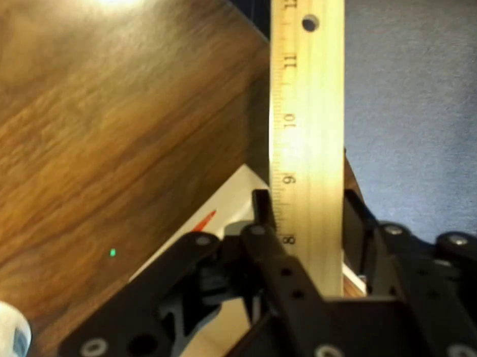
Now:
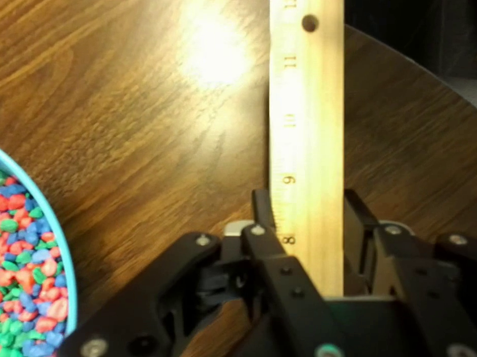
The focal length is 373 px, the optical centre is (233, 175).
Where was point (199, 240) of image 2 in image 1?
on the gripper
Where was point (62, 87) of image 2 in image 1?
out of view
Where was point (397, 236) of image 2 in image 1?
on the gripper
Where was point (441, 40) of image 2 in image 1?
out of view
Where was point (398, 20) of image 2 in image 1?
out of view
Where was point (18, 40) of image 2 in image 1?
out of view
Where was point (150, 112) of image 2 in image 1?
out of view
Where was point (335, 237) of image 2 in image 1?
moved
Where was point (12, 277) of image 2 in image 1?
out of view
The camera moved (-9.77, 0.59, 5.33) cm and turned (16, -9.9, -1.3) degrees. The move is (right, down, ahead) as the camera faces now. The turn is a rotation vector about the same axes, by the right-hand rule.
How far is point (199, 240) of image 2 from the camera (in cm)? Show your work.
In image 1: it moves with the camera, so can't triangulate
Estimated depth ~ 11.8 cm
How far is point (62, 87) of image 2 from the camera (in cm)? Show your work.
In image 1: out of view, so can't triangulate
Estimated depth ~ 22.6 cm
